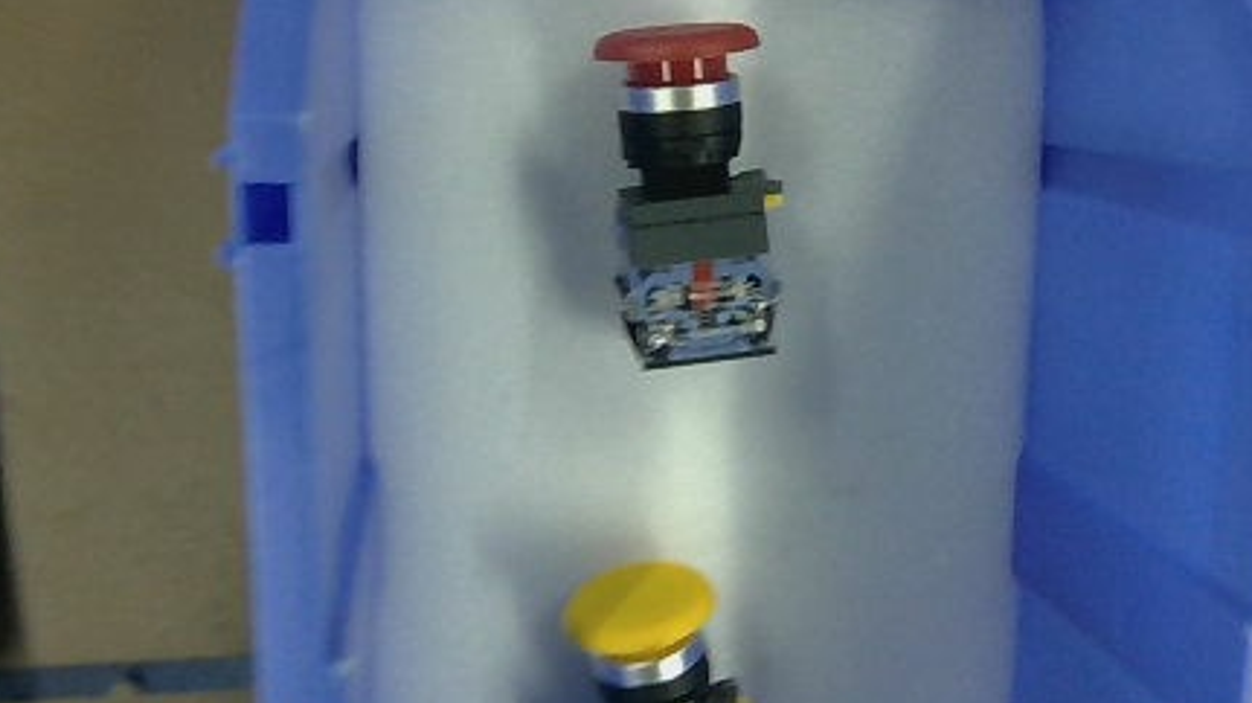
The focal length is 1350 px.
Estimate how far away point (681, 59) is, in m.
0.296
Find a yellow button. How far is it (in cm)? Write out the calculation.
Pixel: (631, 614)
Edges: (564, 625), (713, 601)
Apparent size = sqrt((713 - 564)**2 + (625 - 601)**2) = 151 px
Physical size ~ 3.7 cm
Distance from the camera = focal length * physical size / apparent size = 1350 * 3.7 / 151 = 33.1 cm
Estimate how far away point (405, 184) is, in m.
0.328
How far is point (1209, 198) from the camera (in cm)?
28.0
